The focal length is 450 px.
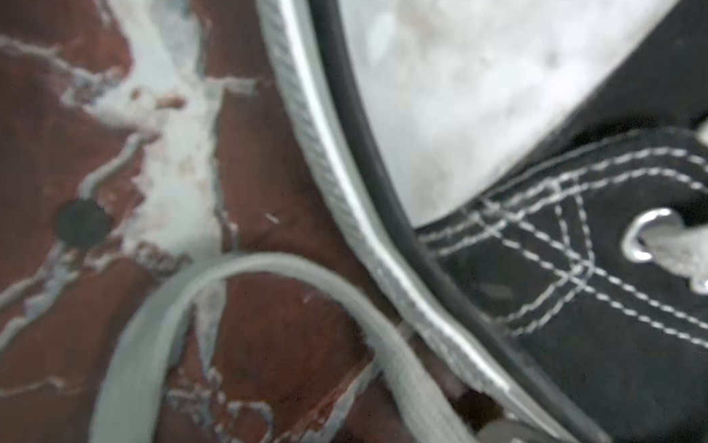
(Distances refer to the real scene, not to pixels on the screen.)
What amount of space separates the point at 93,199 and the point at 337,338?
0.163 feet

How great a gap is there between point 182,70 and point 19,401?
0.062 meters

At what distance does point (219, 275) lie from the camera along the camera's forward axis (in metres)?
0.092

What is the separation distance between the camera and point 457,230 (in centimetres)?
6.3

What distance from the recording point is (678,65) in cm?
5.1

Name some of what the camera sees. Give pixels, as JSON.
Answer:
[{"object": "loose lace", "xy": [423, 402]}]

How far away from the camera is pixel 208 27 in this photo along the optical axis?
88 mm

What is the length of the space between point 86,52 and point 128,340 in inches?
1.88

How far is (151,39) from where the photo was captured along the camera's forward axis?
0.088 meters

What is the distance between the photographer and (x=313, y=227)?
9.3 cm

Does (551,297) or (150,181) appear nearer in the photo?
(551,297)

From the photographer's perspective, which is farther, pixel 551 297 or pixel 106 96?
pixel 106 96

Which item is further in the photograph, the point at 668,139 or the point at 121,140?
the point at 121,140

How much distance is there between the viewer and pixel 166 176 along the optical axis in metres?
0.091

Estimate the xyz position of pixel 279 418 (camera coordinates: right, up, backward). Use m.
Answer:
(-0.014, -0.037, -0.098)

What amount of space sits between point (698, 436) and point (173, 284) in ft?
0.334

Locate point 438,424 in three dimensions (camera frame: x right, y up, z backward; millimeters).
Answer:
(18, -39, -92)

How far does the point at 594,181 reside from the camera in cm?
5.6
